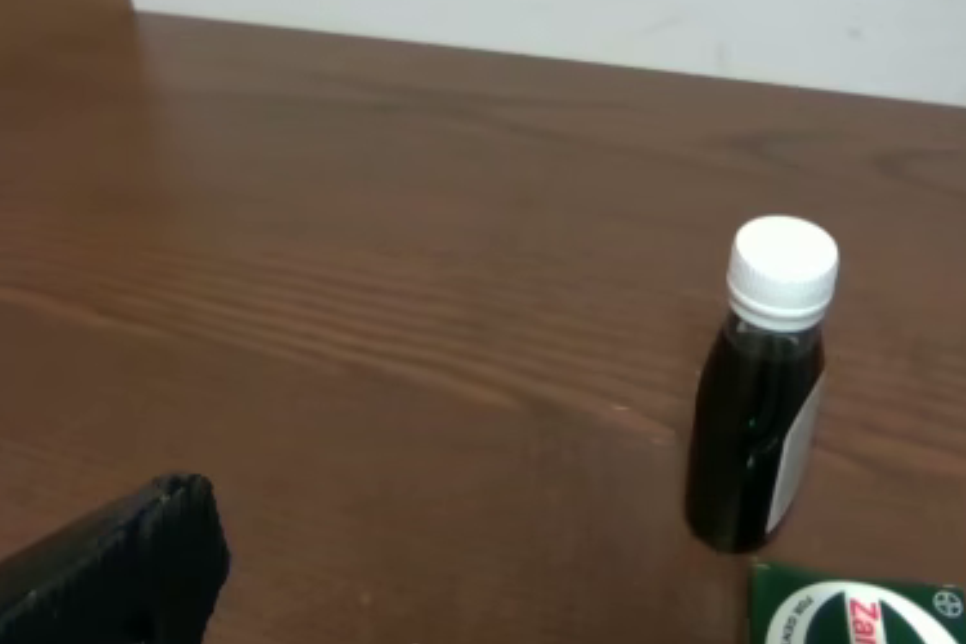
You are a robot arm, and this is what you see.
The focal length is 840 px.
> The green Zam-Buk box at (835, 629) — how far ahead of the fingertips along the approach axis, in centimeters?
8.4 centimetres
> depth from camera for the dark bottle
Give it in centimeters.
24.3 centimetres
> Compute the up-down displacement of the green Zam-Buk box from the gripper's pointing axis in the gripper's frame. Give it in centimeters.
down 12.9 centimetres
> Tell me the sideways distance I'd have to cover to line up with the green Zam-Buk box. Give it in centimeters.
right 6.5 centimetres
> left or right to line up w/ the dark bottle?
right
